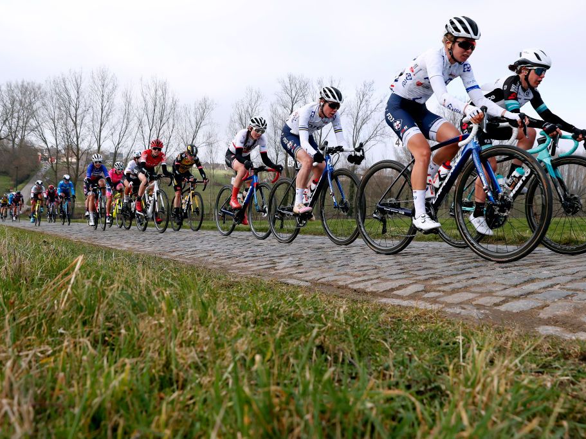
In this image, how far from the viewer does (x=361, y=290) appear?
356 centimetres

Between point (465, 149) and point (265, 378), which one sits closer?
point (265, 378)

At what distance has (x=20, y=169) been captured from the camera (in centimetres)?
7507

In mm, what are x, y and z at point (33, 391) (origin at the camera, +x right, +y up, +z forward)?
(-659, -438, 1209)

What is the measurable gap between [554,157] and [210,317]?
4871 mm

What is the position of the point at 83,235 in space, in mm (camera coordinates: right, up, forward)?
(-5467, -421, 12432)

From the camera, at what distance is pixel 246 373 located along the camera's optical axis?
1.31 m

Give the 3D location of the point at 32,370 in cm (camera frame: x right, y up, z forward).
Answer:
(-72, -42, 132)

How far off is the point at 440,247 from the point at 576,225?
1776mm

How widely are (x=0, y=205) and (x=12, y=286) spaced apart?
56.1 m

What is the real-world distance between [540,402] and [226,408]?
0.85 m

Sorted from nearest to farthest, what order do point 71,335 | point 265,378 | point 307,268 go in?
point 265,378, point 71,335, point 307,268

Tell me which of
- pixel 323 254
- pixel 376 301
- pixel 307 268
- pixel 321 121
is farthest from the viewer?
pixel 321 121

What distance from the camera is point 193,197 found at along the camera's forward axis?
12.2m

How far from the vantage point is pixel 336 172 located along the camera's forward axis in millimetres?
6927

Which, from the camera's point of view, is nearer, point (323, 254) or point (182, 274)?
point (182, 274)

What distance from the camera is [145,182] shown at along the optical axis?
13127mm

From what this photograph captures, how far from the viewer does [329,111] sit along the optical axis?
22.9 ft

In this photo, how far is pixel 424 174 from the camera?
205 inches

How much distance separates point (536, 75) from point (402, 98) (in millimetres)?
1637

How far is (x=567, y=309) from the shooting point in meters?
2.79

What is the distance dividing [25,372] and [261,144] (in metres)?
8.66

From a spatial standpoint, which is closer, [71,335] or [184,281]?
[71,335]
